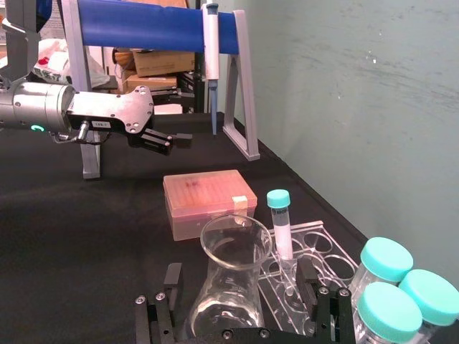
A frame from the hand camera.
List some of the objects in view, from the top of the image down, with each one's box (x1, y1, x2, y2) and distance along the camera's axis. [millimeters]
white and blue pipette: [202, 0, 219, 135]; 466 mm
white plastic bag: [0, 39, 110, 87]; 1109 mm
cardboard box: [133, 51, 194, 77]; 1738 mm
cardboard box: [123, 75, 177, 93]; 1751 mm
pink plastic box: [164, 170, 257, 241]; 372 mm
clear glass flask: [187, 215, 272, 337]; 184 mm

